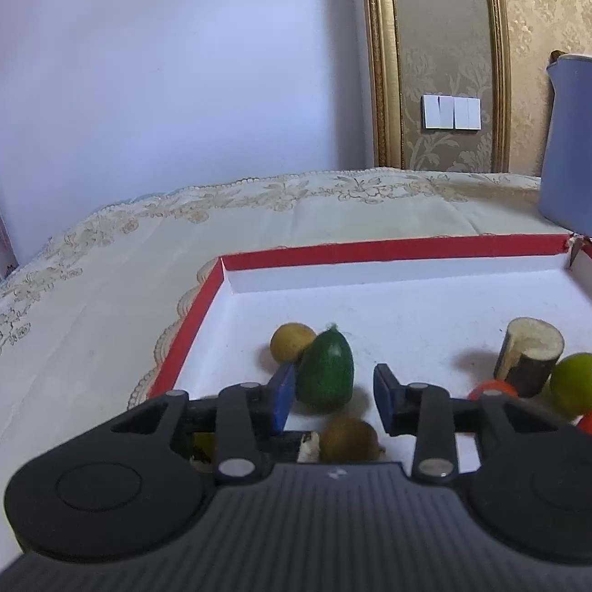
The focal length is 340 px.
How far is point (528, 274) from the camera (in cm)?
25.8
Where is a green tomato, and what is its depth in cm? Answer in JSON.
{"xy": [579, 385], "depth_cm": 13.3}
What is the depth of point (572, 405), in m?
0.135
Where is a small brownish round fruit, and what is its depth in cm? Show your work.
Pixel: (289, 342)
Edges: (275, 359), (303, 324)
Apparent size = √((303 - 275)² + (359 - 324)²) = 45 px
True size ≈ 2.5 cm
Depth = focal length · true size / apparent size = 340 · 2.5 / 45 = 18.9 cm
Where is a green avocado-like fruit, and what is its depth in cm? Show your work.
Pixel: (324, 377)
Edges: (323, 412), (327, 329)
Apparent size = √((327 - 323)² + (412 - 329)²) = 83 px
True size ≈ 3.9 cm
Depth = focal length · true size / apparent size = 340 · 3.9 / 83 = 16.0 cm
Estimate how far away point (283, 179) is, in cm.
56.3
